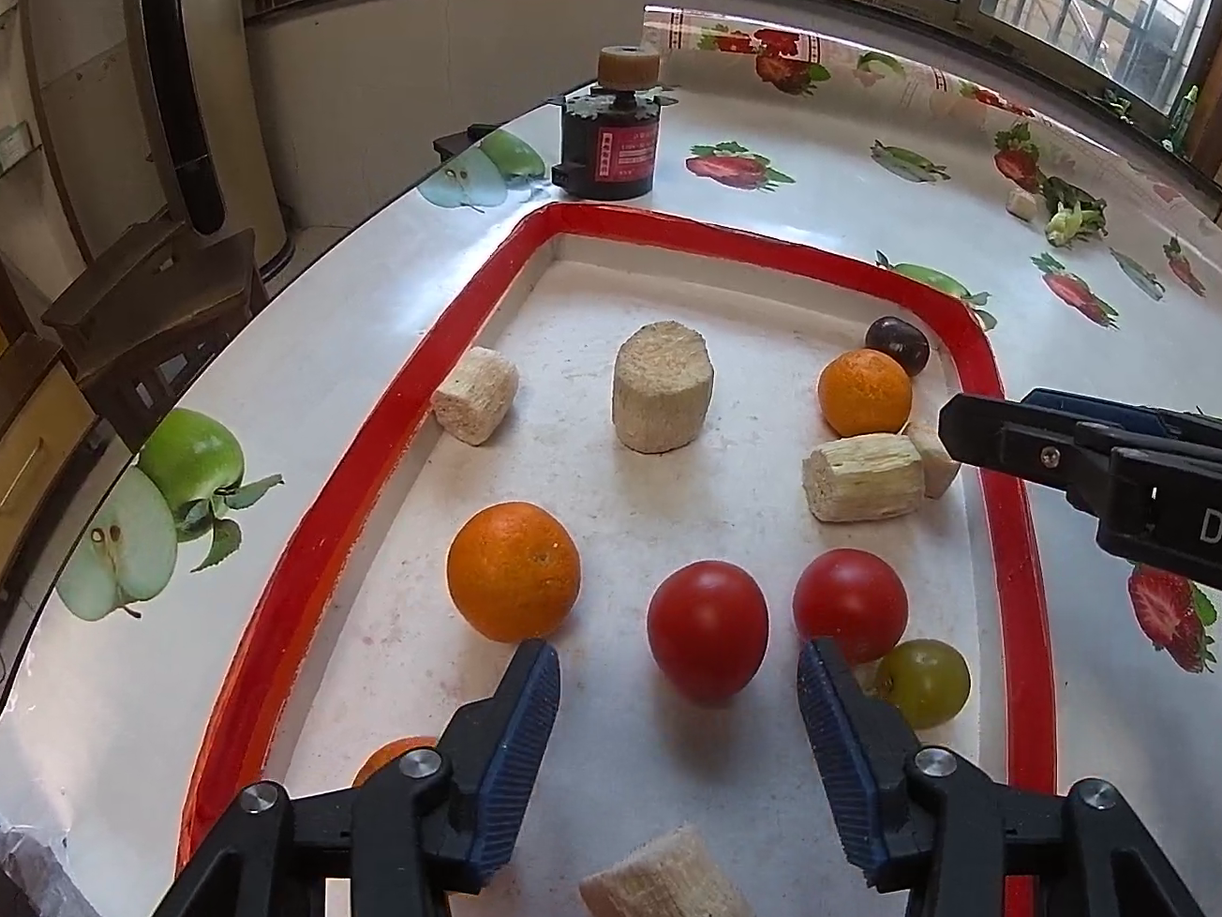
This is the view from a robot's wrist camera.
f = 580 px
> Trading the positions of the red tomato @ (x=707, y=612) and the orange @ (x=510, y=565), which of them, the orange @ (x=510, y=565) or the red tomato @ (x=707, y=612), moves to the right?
the orange
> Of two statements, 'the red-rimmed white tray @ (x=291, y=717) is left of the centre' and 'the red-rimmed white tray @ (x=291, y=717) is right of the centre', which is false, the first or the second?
the second
